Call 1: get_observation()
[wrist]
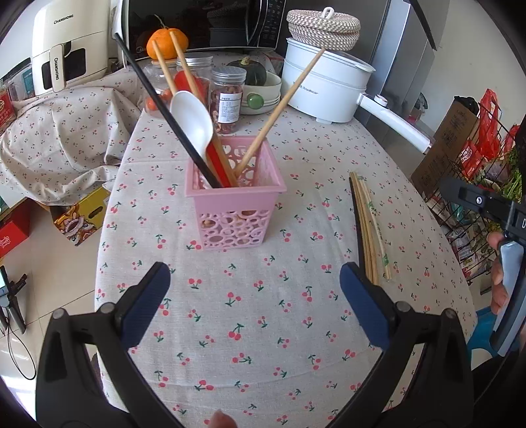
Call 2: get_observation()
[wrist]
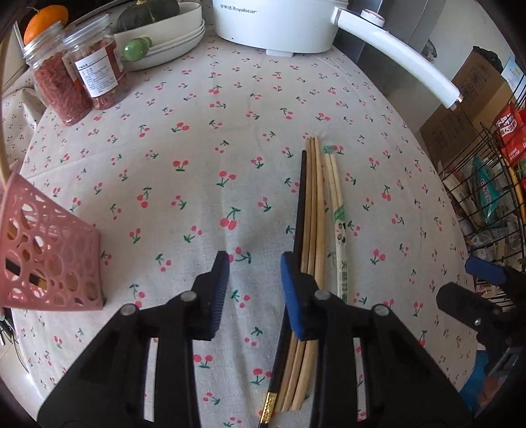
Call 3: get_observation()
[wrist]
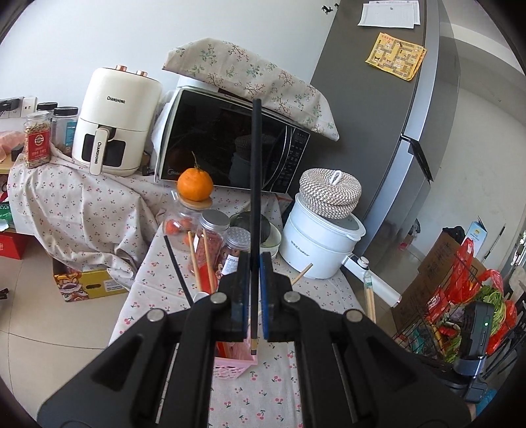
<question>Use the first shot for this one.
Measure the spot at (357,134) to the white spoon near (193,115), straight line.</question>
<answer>45.2 cm</answer>
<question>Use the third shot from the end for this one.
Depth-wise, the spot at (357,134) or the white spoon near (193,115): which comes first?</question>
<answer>the white spoon near (193,115)</answer>
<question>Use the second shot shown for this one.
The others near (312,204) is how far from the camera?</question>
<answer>15.2 cm</answer>
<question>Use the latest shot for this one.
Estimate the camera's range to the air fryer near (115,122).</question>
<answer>39.1 cm</answer>
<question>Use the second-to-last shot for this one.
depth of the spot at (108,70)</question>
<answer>14.2 cm</answer>
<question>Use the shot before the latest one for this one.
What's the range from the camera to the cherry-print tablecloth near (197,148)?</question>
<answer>16.9 cm</answer>
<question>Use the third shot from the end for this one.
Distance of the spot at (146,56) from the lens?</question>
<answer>32.1 cm</answer>
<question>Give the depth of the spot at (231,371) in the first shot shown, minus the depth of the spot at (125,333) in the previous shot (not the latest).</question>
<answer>8.9 cm</answer>
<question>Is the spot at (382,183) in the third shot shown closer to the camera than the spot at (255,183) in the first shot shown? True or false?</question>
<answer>false</answer>
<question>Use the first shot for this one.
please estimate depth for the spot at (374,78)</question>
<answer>45.3 cm</answer>
